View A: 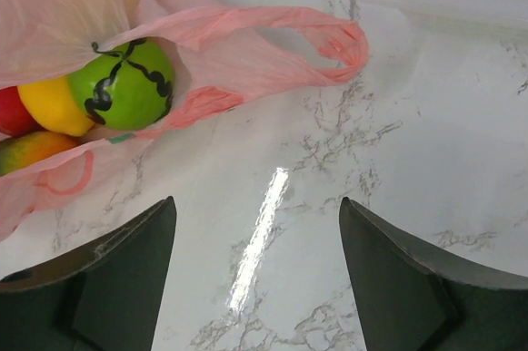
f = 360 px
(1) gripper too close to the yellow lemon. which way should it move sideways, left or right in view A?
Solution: right
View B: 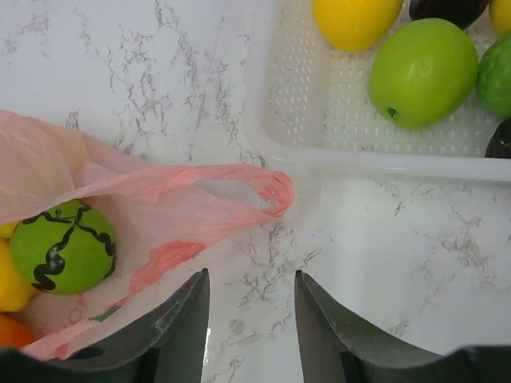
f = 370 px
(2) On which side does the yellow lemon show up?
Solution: right
